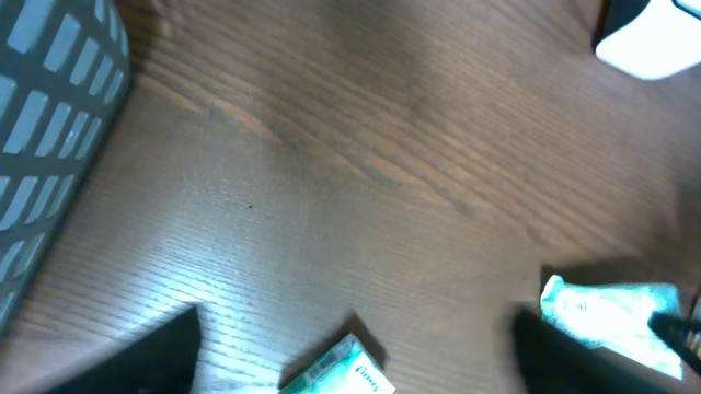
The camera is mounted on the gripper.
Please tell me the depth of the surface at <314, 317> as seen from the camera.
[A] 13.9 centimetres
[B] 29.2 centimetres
B
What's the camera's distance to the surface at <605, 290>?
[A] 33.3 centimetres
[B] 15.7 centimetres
A
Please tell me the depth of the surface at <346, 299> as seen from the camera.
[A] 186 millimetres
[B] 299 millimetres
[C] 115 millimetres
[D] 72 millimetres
B
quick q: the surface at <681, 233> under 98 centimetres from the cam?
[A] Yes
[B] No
A
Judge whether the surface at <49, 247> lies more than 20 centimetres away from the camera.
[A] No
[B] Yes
B
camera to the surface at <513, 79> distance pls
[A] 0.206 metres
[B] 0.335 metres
B
